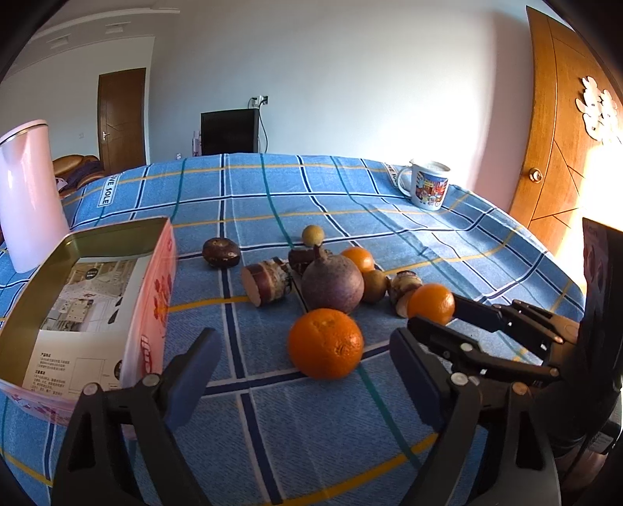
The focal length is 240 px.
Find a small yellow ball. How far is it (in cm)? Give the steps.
Pixel: (312, 234)
Edges: (301, 236), (325, 236)
Apparent size = 325 − 301 = 24 px
Actual size ≈ 2.8 cm
Depth = focal length × actual size / apparent size = 240 × 2.8 / 24 = 28.0 cm
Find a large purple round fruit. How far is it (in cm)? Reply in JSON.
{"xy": [332, 286], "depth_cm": 16.5}
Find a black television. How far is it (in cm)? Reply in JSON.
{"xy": [230, 132], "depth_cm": 156.1}
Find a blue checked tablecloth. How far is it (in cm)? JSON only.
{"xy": [273, 202], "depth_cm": 37.6}
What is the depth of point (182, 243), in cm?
25.5
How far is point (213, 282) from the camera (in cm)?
20.6
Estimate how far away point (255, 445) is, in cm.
9.9
